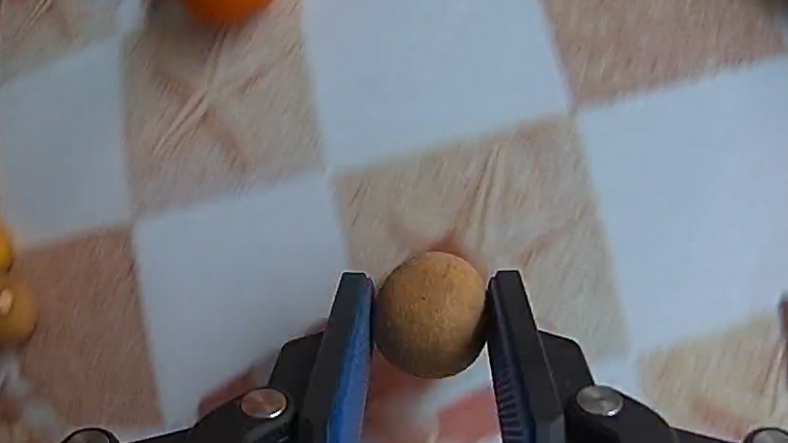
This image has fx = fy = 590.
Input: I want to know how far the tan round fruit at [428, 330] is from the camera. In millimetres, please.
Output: 102
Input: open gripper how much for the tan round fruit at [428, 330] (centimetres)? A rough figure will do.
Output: 2
